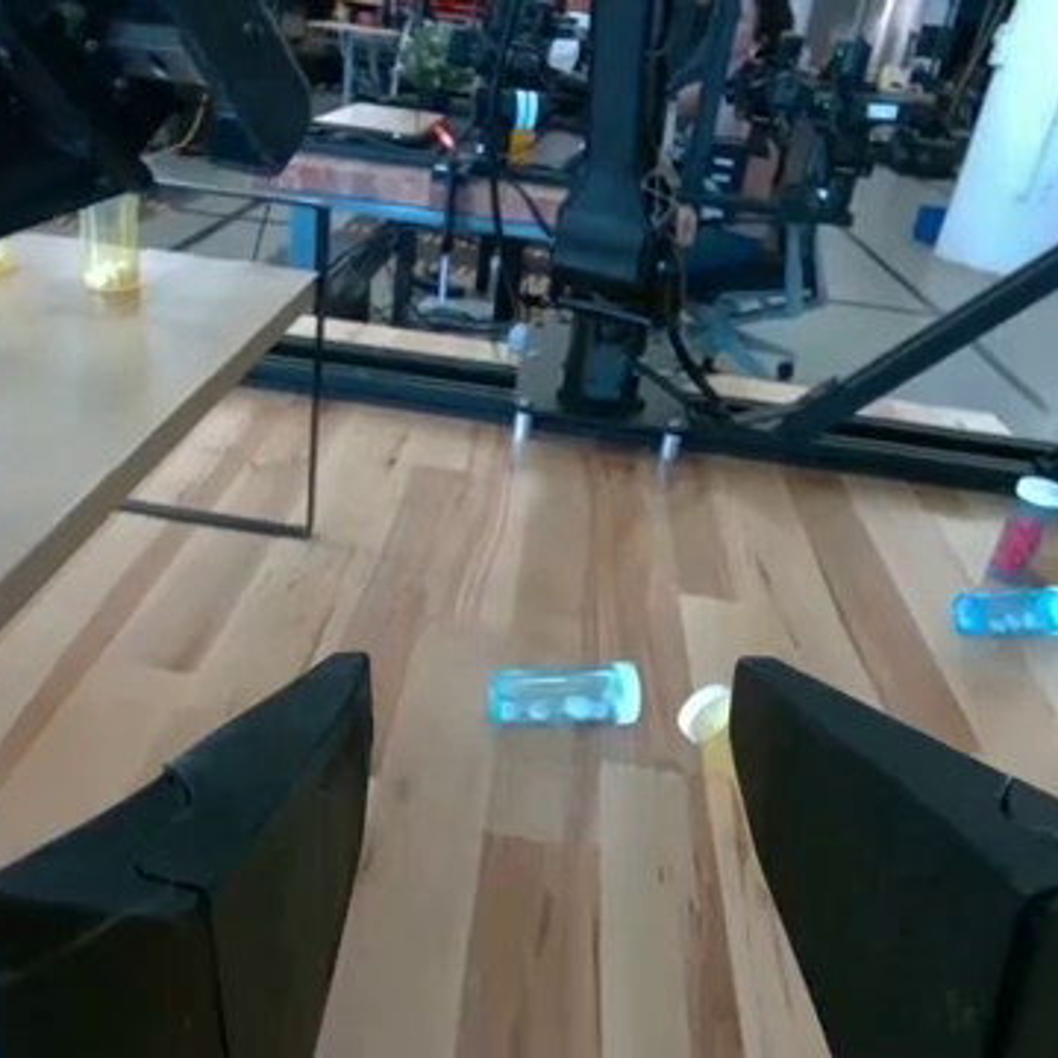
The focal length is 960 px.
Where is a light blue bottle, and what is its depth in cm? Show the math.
Position in the image: (539, 695)
Endpoints: (489, 693), (639, 693)
Span in the image = 639 − 489 = 150 px
True span ≈ 6.5 cm
Depth = focal length × true span ÷ span in the image = 960 × 6.5 ÷ 150 = 41.6 cm
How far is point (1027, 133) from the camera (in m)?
4.063
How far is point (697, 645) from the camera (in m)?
0.480
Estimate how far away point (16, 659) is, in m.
0.410
